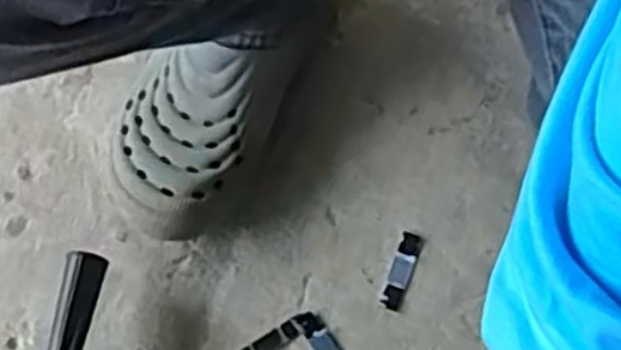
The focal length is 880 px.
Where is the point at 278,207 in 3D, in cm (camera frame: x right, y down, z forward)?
(-2.6, 2.7, 72.1)

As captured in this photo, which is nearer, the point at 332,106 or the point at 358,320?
the point at 358,320

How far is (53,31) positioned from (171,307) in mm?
376

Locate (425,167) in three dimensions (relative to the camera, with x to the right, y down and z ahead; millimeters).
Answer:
(95, -6, 724)

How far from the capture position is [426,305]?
0.678 metres

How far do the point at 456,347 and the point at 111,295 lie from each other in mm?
270

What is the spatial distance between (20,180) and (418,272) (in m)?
0.333

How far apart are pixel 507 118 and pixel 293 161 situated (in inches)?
7.24

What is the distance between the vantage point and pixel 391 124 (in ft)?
2.419

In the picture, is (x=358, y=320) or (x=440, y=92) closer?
(x=358, y=320)

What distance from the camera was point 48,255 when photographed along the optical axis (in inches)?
28.10

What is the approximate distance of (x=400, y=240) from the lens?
702 mm

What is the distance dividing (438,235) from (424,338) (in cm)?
8.5

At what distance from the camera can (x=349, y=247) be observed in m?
0.700

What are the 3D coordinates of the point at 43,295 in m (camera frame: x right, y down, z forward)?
(-0.207, 0.094, 0.702)

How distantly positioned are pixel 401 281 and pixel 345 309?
1.97 inches

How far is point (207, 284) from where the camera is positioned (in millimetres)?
701

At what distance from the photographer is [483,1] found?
2.530 feet

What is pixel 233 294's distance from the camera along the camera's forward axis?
699 mm

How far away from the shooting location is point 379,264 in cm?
69.5
